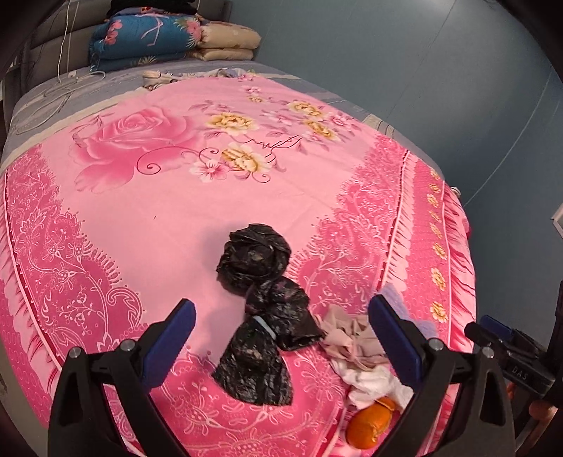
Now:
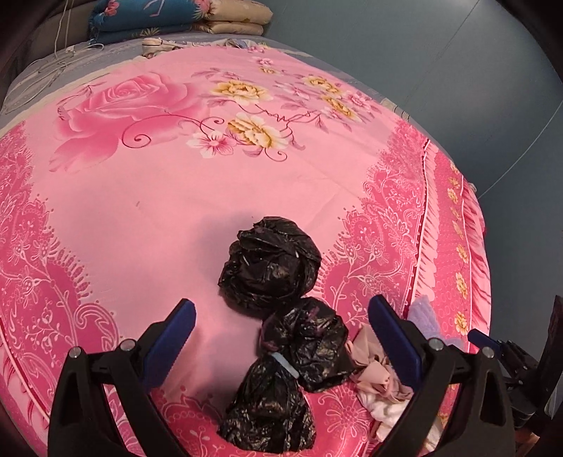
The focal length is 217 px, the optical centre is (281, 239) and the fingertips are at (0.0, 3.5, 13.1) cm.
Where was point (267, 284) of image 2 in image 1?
[248, 265]
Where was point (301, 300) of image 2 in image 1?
[274, 277]
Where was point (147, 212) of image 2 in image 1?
[162, 223]
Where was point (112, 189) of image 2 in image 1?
[133, 206]
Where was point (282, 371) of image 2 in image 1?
[261, 329]
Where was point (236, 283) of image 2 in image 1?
[228, 268]
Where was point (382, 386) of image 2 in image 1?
[346, 349]
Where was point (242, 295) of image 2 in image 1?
[232, 275]
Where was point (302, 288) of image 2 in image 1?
[275, 270]
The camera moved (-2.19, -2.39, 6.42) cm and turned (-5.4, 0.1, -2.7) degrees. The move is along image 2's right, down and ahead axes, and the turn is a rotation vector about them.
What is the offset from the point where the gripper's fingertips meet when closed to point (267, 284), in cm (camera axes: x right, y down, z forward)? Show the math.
Same point in image 1: (248, 265)
Lens distortion: small
Without the rotation = (248, 265) rotated by (5.4, -0.1, 2.7) degrees = (247, 243)
Parallax in y = 243 - 284 = -41 px
Pixels from centre = 243 - 239 = 4 px
Depth = (focal length * move down - pixels from centre * move ahead) / parallax = (217 * (-2.39) - 4 * 6.42) / (-41) = (-518.63 - 25.68) / (-41) = -544.31 / (-41) = 13.3 cm
Right of the camera = (x - centre x) * depth / focal length = (267 - 281) * 13.3 / 217 = -0.9 cm
Down from the camera = (y - centre y) * depth / focal length = (284 - 239) * 13.3 / 217 = 2.8 cm
From the fingertips = (right, down, depth) - fingertips = (-0.9, 2.8, 13.3) - (0.0, 3.5, 13.1) = (-0.9, -0.7, 0.2) cm
Between the fingers? yes
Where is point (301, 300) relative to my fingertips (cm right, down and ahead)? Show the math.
Same point in image 1: (274, 277)
Lens distortion: small
Without the rotation = (274, 277) rotated by (5.4, -0.1, 2.7) degrees = (272, 256)
Parallax in y = 256 - 300 = -44 px
Pixels from centre = 256 - 239 = 17 px
Depth = (focal length * move down - pixels from centre * move ahead) / parallax = (217 * (-2.39) - 17 * 6.42) / (-44) = (-518.63 - 109.14) / (-44) = -627.77 / (-44) = 14.3 cm
Right of the camera ~ 1.4 cm
Down from the camera ~ 4.2 cm
From the fingertips = (right, down, depth) - fingertips = (1.4, 4.2, 14.3) - (0.0, 3.5, 13.1) = (1.4, 0.7, 1.2) cm
Between the fingers? maybe
